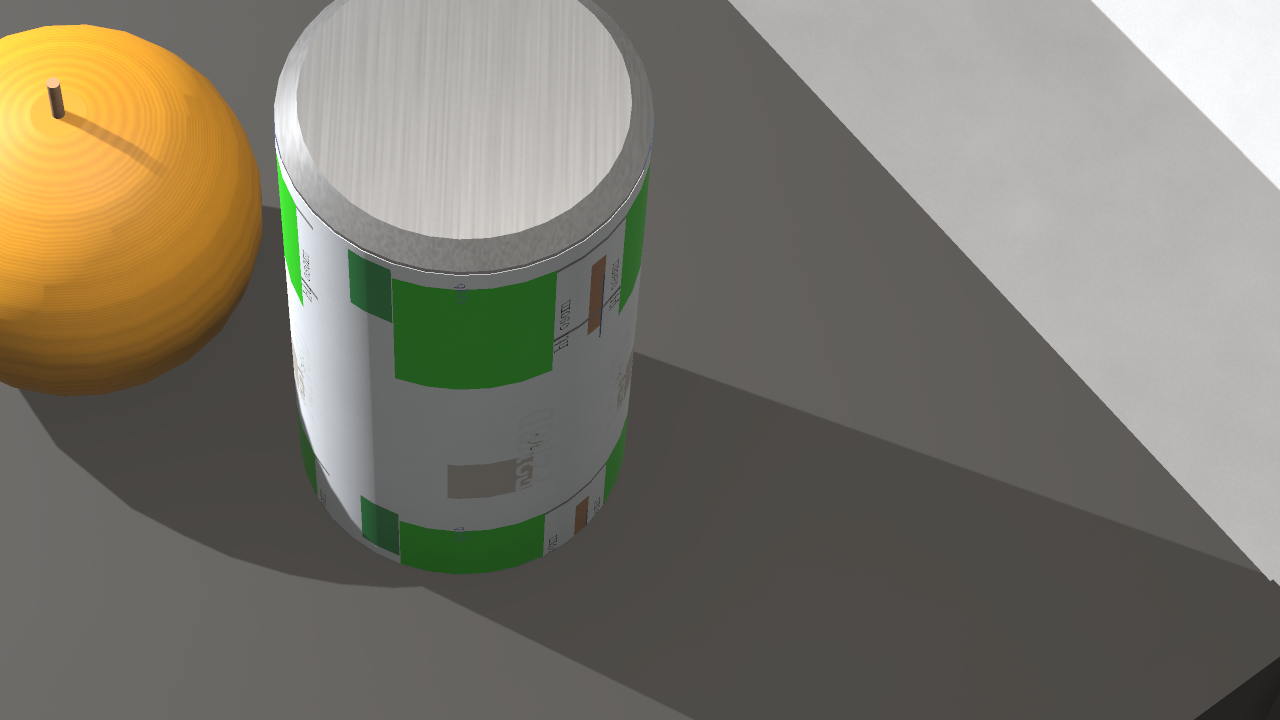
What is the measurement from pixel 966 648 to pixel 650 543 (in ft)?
0.22

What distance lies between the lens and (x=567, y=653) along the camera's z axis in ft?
2.17

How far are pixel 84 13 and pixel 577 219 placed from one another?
0.20 m

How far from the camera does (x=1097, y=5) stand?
1.05 metres

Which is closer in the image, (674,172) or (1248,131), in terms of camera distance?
(674,172)

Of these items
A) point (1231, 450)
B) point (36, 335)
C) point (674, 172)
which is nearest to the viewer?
point (36, 335)

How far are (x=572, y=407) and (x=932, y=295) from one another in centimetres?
11.6

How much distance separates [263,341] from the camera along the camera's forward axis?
2.280ft

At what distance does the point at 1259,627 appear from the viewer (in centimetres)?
67.2

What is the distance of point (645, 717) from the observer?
25.82 inches

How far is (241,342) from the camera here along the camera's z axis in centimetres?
69.4

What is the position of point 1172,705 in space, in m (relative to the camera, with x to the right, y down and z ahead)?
(0.105, 0.068, 0.662)

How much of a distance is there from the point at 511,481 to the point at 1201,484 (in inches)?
14.97

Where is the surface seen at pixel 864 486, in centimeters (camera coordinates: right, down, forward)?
(4.6, 2.6, 68.4)

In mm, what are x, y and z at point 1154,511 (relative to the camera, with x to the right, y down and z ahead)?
(105, 31, 685)

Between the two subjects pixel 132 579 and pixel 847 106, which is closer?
pixel 132 579

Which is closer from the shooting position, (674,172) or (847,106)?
(674,172)

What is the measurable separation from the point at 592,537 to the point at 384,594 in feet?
0.14

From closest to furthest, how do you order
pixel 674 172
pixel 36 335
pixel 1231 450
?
pixel 36 335 → pixel 674 172 → pixel 1231 450

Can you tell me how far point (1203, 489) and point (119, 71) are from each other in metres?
0.42

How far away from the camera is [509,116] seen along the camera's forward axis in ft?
1.90

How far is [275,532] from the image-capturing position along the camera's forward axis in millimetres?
673

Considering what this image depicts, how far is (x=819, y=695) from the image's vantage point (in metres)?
0.66
